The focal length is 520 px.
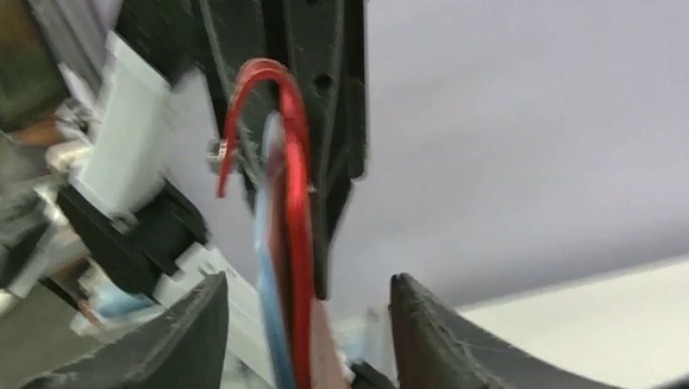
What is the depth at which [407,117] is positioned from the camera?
2.269 ft

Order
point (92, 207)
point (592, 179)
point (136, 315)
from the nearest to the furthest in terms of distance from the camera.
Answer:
point (92, 207)
point (592, 179)
point (136, 315)

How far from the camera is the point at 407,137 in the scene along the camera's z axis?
70.3 centimetres

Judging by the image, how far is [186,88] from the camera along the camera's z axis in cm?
35.9

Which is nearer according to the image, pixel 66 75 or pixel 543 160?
pixel 66 75

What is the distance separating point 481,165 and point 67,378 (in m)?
0.678

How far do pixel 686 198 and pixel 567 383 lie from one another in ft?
2.449

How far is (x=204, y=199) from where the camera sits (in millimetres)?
771

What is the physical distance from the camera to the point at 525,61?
2.116ft

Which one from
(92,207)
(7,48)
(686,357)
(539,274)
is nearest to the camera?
(92,207)

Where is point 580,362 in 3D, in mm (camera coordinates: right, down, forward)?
(270, 193, 595)

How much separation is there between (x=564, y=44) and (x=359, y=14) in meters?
0.487

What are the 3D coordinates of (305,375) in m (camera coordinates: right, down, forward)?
(-0.011, 0.050, 0.138)

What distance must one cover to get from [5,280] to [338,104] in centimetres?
48.6

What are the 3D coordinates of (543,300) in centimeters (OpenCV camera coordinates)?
(27.1, 14.6, 71.3)

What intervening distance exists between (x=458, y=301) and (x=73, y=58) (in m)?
0.656

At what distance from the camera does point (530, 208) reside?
0.726 metres

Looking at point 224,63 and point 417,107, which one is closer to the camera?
point 224,63

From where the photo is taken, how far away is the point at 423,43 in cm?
64.9

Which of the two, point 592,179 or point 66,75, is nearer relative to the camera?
point 66,75

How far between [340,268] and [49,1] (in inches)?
21.47

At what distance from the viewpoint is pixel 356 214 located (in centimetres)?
76.6

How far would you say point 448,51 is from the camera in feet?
2.131
